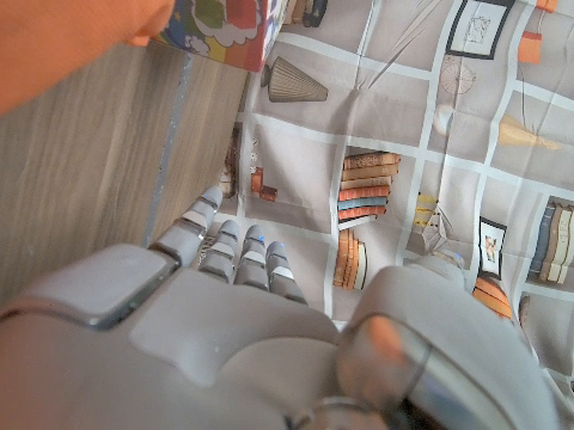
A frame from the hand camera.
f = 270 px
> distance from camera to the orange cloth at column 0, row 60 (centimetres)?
About 5.5 centimetres from the camera.
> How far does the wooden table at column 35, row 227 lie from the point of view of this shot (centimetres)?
It's roughly 14.1 centimetres from the lens.
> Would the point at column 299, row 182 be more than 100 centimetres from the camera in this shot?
no
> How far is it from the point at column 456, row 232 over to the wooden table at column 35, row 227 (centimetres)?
Close to 61.7 centimetres.
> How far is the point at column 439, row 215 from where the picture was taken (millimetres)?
Estimated at 536 millimetres.
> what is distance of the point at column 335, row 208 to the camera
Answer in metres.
The point at column 335, row 208 sits about 0.562 metres away.
